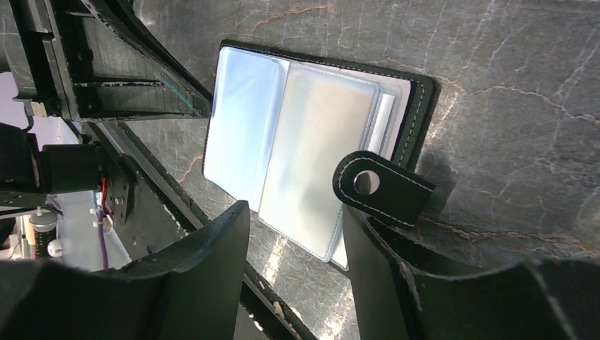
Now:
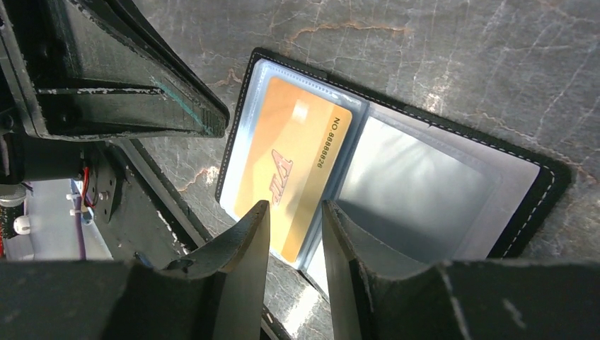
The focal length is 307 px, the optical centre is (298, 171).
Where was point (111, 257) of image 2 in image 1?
[128, 257]
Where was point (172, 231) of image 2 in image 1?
[176, 220]
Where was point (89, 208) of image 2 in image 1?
[108, 216]
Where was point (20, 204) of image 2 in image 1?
[53, 229]
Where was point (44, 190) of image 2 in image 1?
[72, 211]
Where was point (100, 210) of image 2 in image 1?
[117, 215]
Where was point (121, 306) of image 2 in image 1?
on the gripper
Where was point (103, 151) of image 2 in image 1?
[117, 161]
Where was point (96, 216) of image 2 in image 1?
[115, 222]
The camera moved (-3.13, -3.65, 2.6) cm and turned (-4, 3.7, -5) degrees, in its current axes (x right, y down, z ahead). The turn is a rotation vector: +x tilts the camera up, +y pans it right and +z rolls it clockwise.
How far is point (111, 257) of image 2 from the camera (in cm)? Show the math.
In image 1: (128, 257)
Lens distortion: small
With the camera's turn undone = (128, 257) rotated by (4, -3.7, 5) degrees = (98, 221)
Parallax in y = 221 − 257 = -36 px
Pixels from centre = 221 − 171 = 50 px
Depth = (focal length × move down − pixels from centre × move ahead) / parallax = (307 × (-3.65) − 50 × 2.6) / (-36) = (-1120.55 − 130) / (-36) = -1250.55 / (-36) = 34.7 cm
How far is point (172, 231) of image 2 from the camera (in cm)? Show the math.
In image 1: (176, 220)
Lens distortion: small
With the camera's turn undone = (176, 220) rotated by (4, -3.7, 5) degrees = (150, 187)
Parallax in y = 187 − 231 = -44 px
Pixels from centre = 187 − 171 = 16 px
Depth = (focal length × move down − pixels from centre × move ahead) / parallax = (307 × (-3.65) − 16 × 2.6) / (-44) = (-1120.55 − 41.6) / (-44) = -1162.15 / (-44) = 26.4 cm
